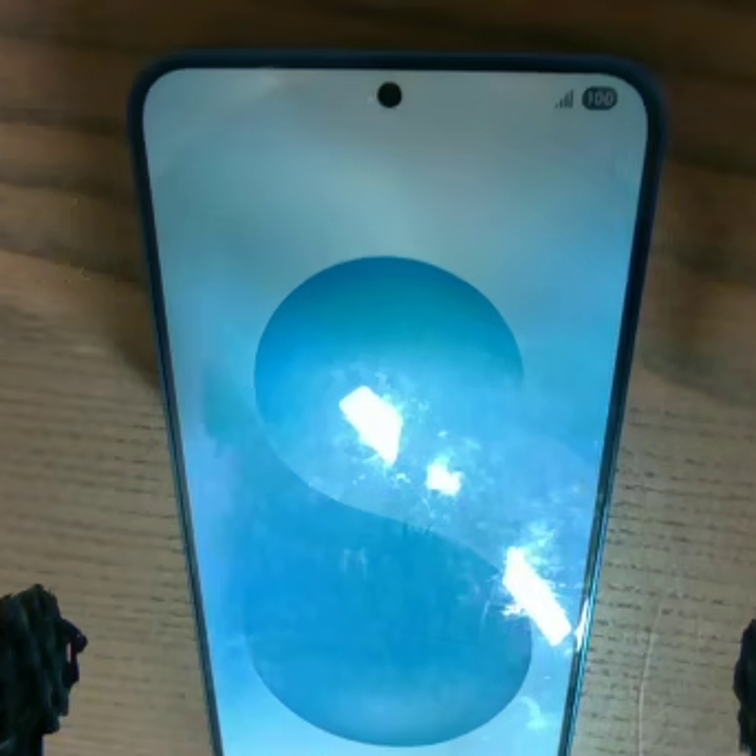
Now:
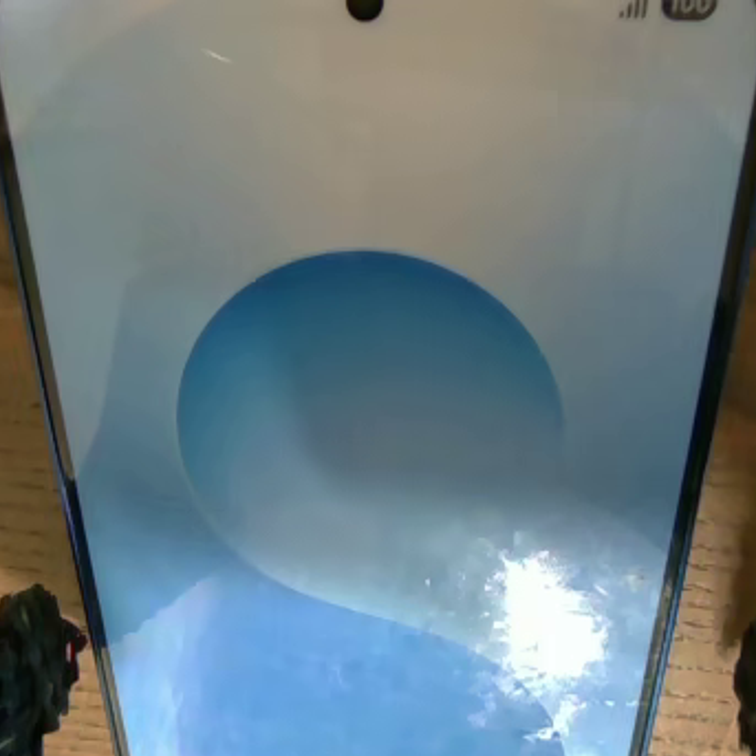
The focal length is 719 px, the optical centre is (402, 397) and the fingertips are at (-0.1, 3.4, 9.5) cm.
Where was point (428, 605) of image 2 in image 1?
[429, 511]
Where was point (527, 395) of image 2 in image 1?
[499, 357]
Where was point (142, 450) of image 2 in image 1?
[229, 396]
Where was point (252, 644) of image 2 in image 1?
[299, 538]
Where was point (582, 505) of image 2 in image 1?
[538, 436]
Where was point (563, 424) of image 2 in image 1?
[523, 377]
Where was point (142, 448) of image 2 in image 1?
[230, 394]
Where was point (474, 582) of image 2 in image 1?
[463, 494]
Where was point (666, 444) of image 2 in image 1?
[594, 391]
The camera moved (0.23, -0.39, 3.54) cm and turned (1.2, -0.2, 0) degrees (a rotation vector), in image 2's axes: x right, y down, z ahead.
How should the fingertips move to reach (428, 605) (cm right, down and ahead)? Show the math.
Same point in image 1: (429, 511)
Lens distortion: small
Without the rotation = (429, 511) rotated by (-1.2, 0.2, 0) degrees = (432, 527)
Disparity in y = 527 − 605 = -78 px
Pixels from centre = 527 − 397 = 130 px
Depth = (focal length × move down − pixels from centre × move ahead) ÷ disparity = (719 × (-0.39) − 130 × 3.54) ÷ (-78) = (-280.41 − 460.2) ÷ (-78) = -740.61 ÷ (-78) = 9.5 cm
Right of the camera = (x − centre x) × depth ÷ focal length = (428 − 402) × 9.5 ÷ 719 = 0.3 cm
Down from the camera = (y − centre y) × depth ÷ focal length = (605 − 397) × 9.5 ÷ 719 = 2.7 cm
Offset = (right, down, depth) − fingertips = (0.3, 2.7, 9.5) − (-0.1, 3.4, 9.5) = (0.4, -0.7, 0.0) cm
Is that point where the fingertips would close? yes
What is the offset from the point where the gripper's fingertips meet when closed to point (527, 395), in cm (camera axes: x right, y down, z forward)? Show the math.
Same point in image 1: (499, 357)
Lens distortion: small
Without the rotation = (499, 357) rotated by (-1.2, 0.2, 0) degrees = (501, 372)
Disparity in x = 501 − 527 = -26 px
Pixels from centre = 501 − 402 = 99 px
Depth = (focal length × move right − pixels from centre × move ahead) ÷ disparity = (719 × 0.23 − 99 × 3.54) ÷ (-26) = (165.37 − 350.46) ÷ (-26) = -185.09 ÷ (-26) = 7.1 cm
Right of the camera = (x − centre x) × depth ÷ focal length = (527 − 402) × 7.1 ÷ 719 = 1.2 cm
Down from the camera = (y − centre y) × depth ÷ focal length = (395 − 397) × 7.1 ÷ 719 = 0.0 cm
Offset = (right, down, depth) − fingertips = (1.2, 0.0, 7.1) − (-0.1, 3.4, 9.5) = (1.3, -3.4, -2.4) cm
Is that point where the fingertips would close? no
